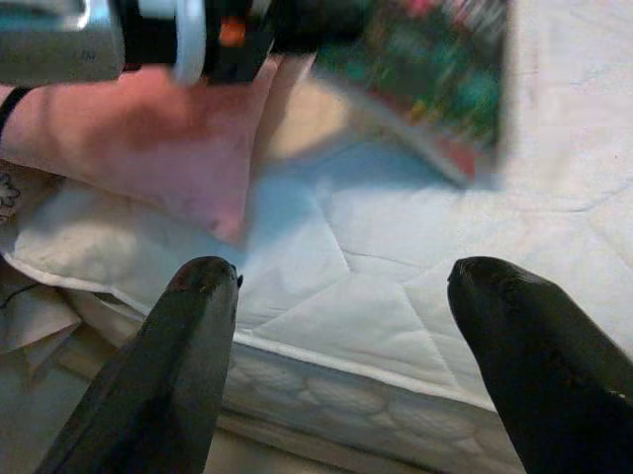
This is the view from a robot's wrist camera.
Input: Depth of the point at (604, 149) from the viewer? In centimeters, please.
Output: ~26.7 cm
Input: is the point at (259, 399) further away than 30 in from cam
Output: no
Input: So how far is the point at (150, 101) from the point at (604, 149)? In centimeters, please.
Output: ~29.7 cm
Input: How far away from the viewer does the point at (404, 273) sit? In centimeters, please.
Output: ~25.7 cm
